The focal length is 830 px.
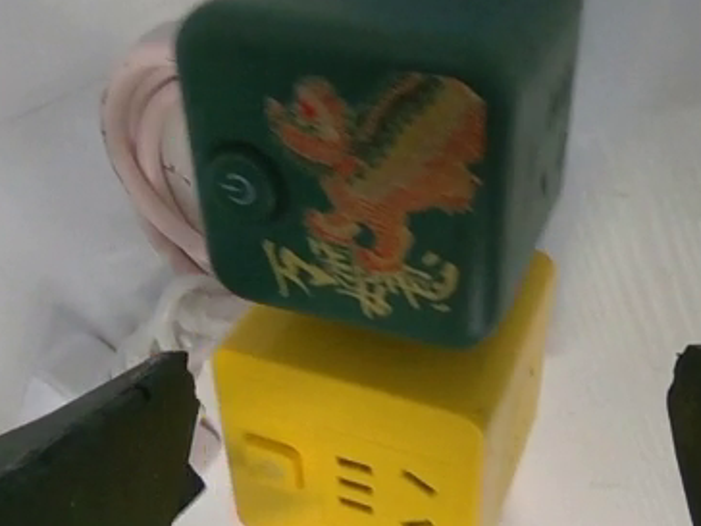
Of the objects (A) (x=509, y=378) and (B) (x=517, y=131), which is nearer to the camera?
(B) (x=517, y=131)

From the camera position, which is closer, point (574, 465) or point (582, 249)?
point (582, 249)

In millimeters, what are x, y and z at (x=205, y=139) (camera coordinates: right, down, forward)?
(-24, -20, 140)

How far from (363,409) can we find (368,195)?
0.162 feet

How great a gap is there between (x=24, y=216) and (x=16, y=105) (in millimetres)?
53

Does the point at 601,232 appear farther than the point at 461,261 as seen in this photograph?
Yes

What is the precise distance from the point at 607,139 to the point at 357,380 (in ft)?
0.294

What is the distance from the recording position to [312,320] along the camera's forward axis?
17.3 centimetres

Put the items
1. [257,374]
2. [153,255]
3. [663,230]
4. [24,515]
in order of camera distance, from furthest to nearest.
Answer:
1. [153,255]
2. [663,230]
3. [257,374]
4. [24,515]

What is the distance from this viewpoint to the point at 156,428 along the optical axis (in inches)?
5.23

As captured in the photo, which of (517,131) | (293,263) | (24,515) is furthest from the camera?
(293,263)

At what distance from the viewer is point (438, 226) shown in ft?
0.419

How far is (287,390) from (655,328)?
10.9cm

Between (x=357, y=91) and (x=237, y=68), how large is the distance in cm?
2.0

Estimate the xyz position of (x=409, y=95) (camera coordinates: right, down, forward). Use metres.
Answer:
(0.008, -0.024, 0.118)

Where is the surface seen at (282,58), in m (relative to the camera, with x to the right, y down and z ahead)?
(-0.010, -0.030, 0.125)

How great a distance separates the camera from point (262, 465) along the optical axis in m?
0.184

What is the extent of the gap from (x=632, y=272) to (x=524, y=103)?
11.2 cm

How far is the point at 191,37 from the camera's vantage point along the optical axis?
13.3 centimetres

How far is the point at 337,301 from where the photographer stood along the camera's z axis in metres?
0.147

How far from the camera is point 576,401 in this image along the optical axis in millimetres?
248

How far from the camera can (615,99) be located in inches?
7.56

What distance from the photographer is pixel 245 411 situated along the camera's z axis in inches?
7.02
